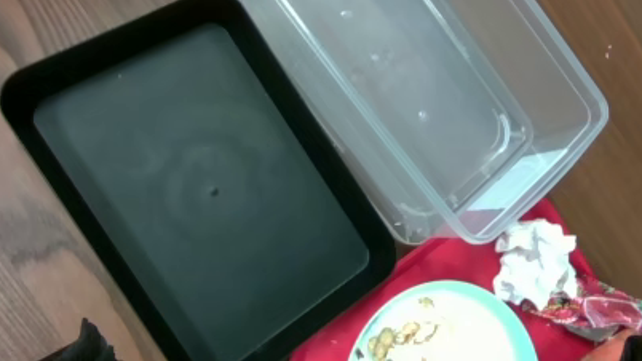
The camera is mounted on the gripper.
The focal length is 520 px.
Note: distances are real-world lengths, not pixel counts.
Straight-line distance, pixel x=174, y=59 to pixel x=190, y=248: 15.5 cm.
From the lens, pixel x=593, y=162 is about 53.4 cm away.
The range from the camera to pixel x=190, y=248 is 41.5 cm.
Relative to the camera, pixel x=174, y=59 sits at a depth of 44.0 cm.
